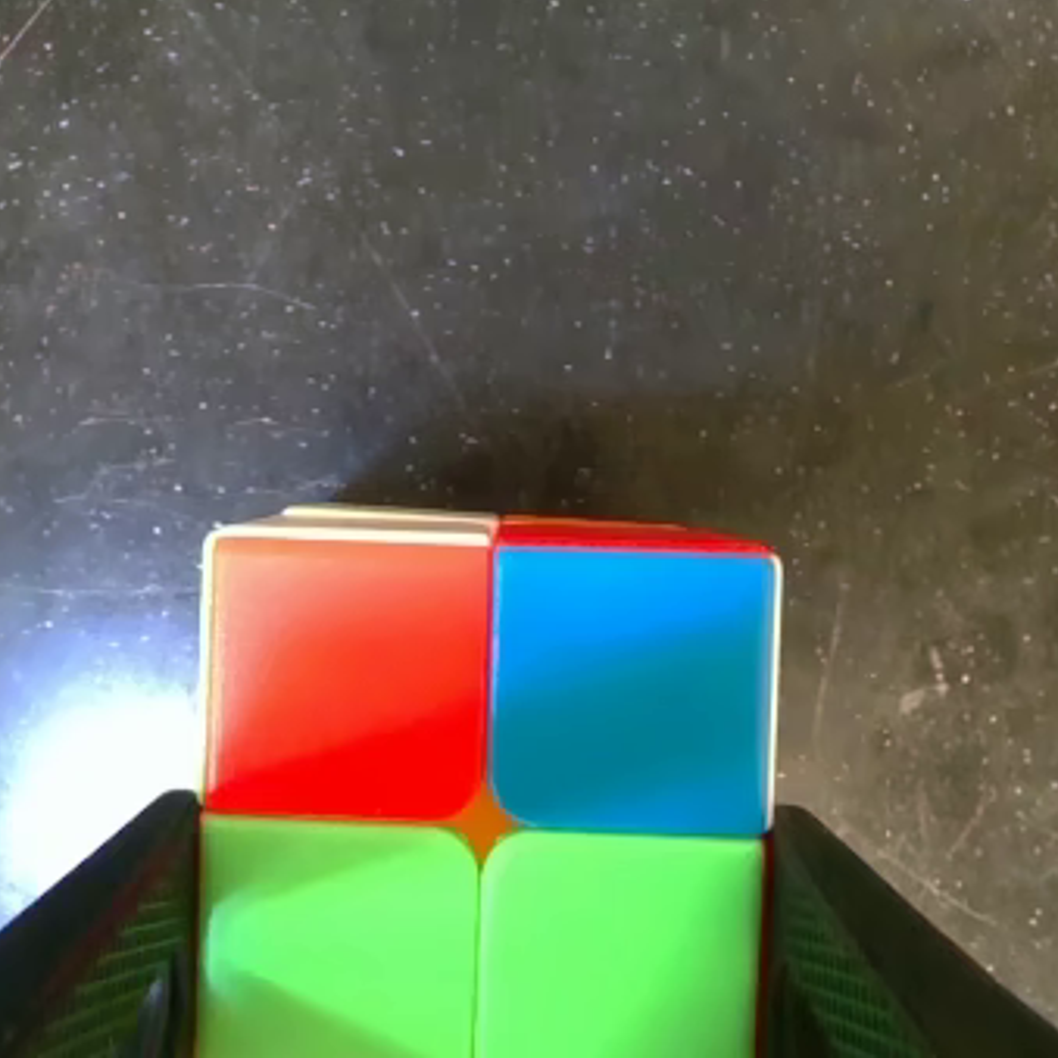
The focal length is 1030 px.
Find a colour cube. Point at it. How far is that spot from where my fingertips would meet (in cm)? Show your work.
Where the fingertips would meet: at (484, 820), depth: about 9.9 cm
Colour cube: at (491, 681), depth: about 8.5 cm
Ahead = object depth - fingertip depth = 8.5 - 9.9 = -1.4 cm
Right of the fingertips: about 0.1 cm
Down from the fingertips: about -1.6 cm
Straight-line distance = sqrt(ahead^2 + right^2 + down^2) = sqrt((-1.4)^2 + 0.1^2 + (-1.6)^2) = 2.1 cm
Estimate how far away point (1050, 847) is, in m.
0.139
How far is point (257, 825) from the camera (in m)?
0.084
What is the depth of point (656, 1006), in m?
0.083
